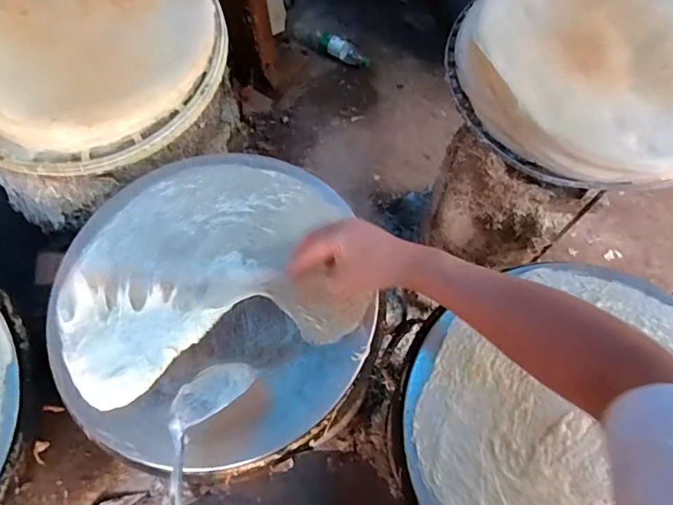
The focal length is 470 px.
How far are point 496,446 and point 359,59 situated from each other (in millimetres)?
1574

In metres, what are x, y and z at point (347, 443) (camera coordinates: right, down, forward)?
(0.021, 0.386, 0.941)

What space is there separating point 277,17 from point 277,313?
1670 millimetres

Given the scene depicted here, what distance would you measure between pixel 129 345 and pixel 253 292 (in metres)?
0.141

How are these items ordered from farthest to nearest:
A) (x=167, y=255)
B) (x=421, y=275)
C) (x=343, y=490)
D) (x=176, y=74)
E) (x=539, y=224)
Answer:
(x=343, y=490)
(x=539, y=224)
(x=176, y=74)
(x=167, y=255)
(x=421, y=275)

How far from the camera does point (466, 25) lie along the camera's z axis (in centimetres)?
70.2

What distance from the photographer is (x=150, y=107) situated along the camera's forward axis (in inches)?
25.63

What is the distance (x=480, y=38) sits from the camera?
2.097 feet

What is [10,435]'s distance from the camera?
492mm

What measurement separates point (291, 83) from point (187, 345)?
1425mm

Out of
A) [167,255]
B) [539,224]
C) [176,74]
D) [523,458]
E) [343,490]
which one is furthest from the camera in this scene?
[343,490]

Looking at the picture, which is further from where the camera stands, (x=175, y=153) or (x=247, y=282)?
(x=175, y=153)

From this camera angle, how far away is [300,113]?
171.8 centimetres

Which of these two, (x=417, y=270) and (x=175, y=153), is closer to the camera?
(x=417, y=270)

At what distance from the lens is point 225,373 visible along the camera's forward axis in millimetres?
424

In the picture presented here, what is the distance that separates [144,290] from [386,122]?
1.294 meters

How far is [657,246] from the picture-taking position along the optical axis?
4.968 feet

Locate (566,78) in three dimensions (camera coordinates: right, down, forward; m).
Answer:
(0.286, -0.216, 0.604)

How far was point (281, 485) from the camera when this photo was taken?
1246 mm

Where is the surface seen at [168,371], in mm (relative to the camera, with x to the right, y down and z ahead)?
(-183, 130, 507)

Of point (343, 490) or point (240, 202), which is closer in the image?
point (240, 202)

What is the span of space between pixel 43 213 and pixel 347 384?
502 mm

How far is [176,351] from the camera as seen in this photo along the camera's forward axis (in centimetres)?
50.4
